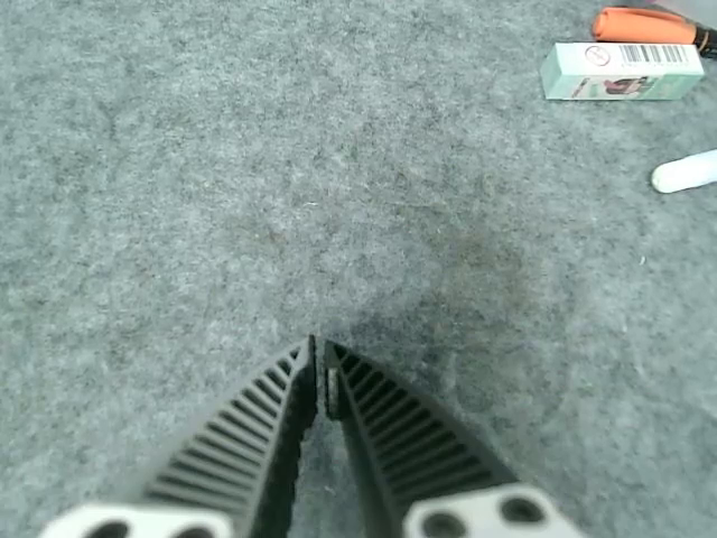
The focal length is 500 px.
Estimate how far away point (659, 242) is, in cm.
18.7
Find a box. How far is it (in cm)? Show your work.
Pixel: (611, 72)
Opposite edges: (622, 44), (622, 99)
Size in the image = 99 - 44 = 55 px
Actual size: about 2.1 cm
Depth = focal length * actual size / size in the image = 500 * 2.1 / 55 = 19.1 cm
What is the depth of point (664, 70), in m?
0.20
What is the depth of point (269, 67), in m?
0.20
